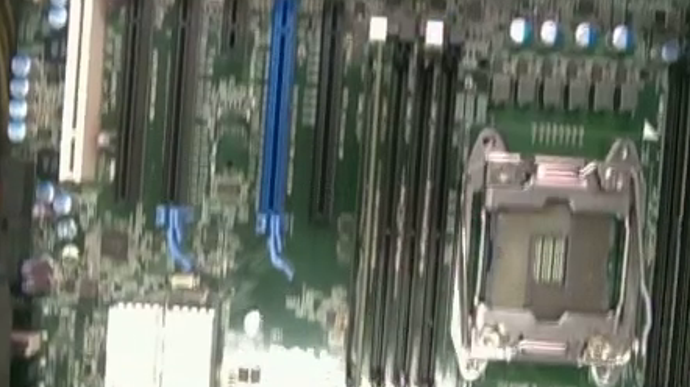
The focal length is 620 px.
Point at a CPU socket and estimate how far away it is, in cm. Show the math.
Location: (547, 286)
Edge pixels: (545, 363), (555, 156)
Apparent size = √((555 − 545)² + (363 − 156)²) = 207 px
True size ≈ 8.6 cm
Distance = focal length × true size / apparent size = 620 × 8.6 / 207 = 25.8 cm
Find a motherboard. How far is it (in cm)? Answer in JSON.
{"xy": [436, 150], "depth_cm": 25.5}
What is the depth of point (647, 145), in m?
0.25
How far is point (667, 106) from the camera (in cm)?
25.3
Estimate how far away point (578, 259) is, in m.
0.25
